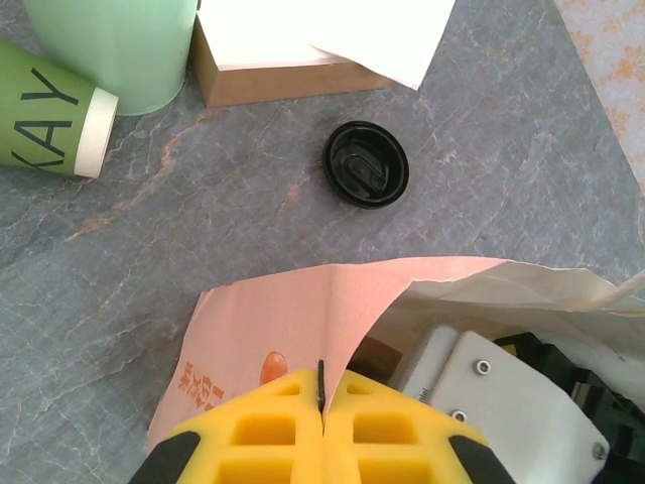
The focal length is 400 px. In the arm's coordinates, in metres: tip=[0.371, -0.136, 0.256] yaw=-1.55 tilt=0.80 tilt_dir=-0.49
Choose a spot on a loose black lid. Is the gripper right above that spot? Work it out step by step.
Loose black lid: at (366, 162)
Where the gripper would land: (186, 352)
Offset right in the picture ~ 0.165 m
Offset up in the picture ~ 0.185 m
Picture right, in the arm's axes = (cos(yaw), sin(yaw)) = (cos(-1.55), sin(-1.55)) = (0.021, -1.000)
Picture up, in the arm's axes = (-sin(yaw), cos(yaw)) = (1.000, 0.021)
Move = offset right * picture right + offset up * picture up = 0.165 * (0.021, -1.000) + 0.185 * (1.000, 0.021) = (0.188, -0.161) m
Goal = tip + move = (0.371, -0.136) + (0.188, -0.161) = (0.559, -0.297) m
Length of the move = sqrt(0.188**2 + (-0.161)**2) = 0.248 m
Lined up (within 0.02 m)? 0.248 >= 0.02, so no
